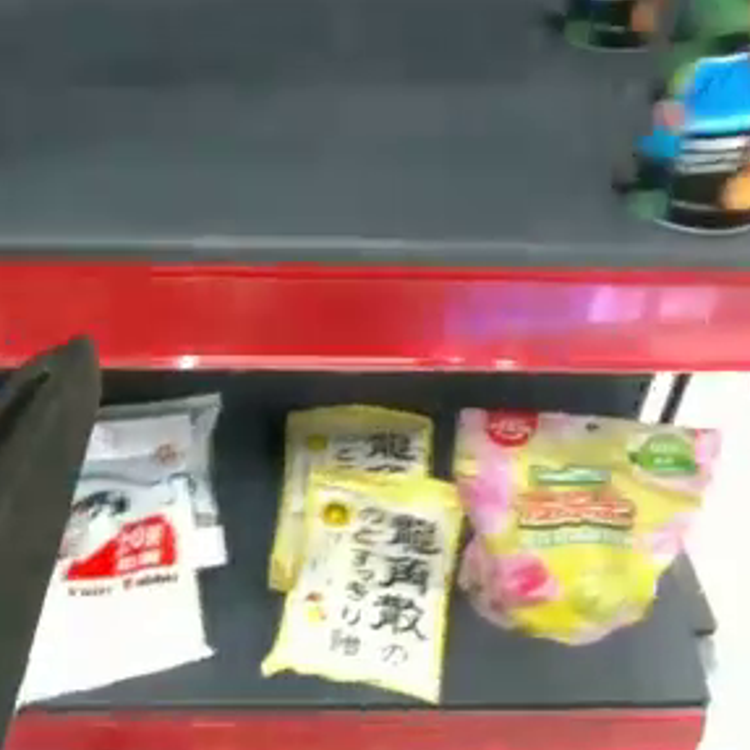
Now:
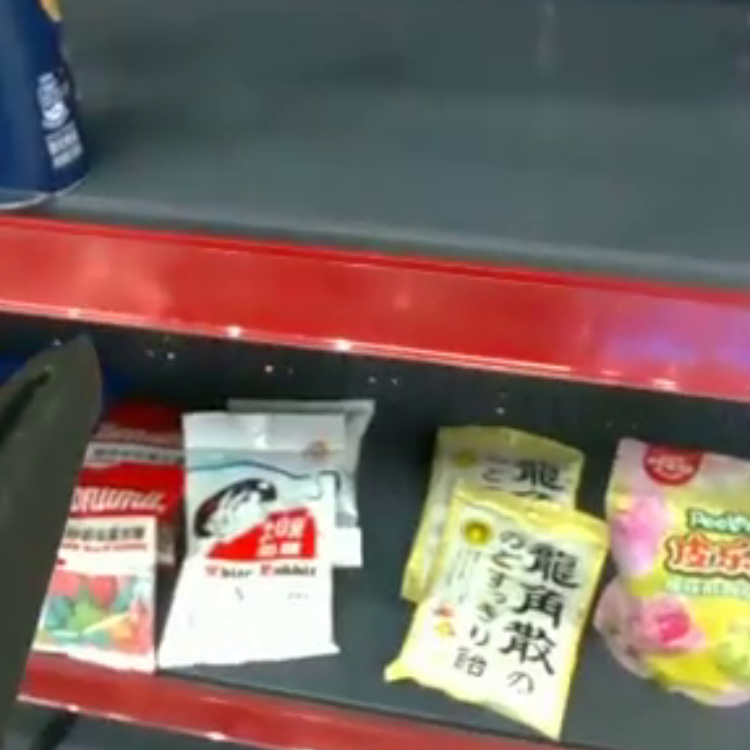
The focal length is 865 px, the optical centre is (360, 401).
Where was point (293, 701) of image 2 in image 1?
[172, 712]
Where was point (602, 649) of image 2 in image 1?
[467, 608]
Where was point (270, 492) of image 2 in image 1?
[121, 503]
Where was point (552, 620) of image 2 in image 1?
[419, 588]
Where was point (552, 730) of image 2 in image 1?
[431, 695]
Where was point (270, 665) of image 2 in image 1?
[143, 679]
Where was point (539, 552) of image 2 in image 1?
[399, 524]
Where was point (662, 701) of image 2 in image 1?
[528, 648]
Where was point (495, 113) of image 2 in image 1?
[299, 104]
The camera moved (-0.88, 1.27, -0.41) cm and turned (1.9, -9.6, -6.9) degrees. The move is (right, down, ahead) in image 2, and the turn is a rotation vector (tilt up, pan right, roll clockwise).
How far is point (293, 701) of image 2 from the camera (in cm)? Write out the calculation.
Same point in image 1: (172, 712)
Lens distortion: small
Without the rotation = (172, 712) rotated by (-1.9, 9.6, 6.9) degrees = (281, 720)
Shift in y = 720 - 701 = 19 px
Pixels from centre = 720 - 401 = 319 px
Depth = (focal length × move down - pixels from centre × move ahead) / shift = (865 × 1.27 - 319 × (-0.41)) / 19 = (1098.55 - (-130.79)) / 19 = 1229.34 / 19 = 64.7 cm
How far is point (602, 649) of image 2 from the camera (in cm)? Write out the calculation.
Same point in image 1: (467, 608)
Lens distortion: small
Without the rotation = (467, 608) rotated by (-1.9, 9.6, 6.9) degrees = (591, 667)
Shift in y = 667 - 649 = 18 px
Pixels from centre = 667 - 401 = 266 px
Depth = (focal length × move down - pixels from centre × move ahead) / shift = (865 × 1.27 - 266 × (-0.41)) / 18 = (1098.55 - (-109.06)) / 18 = 1207.61 / 18 = 67.1 cm
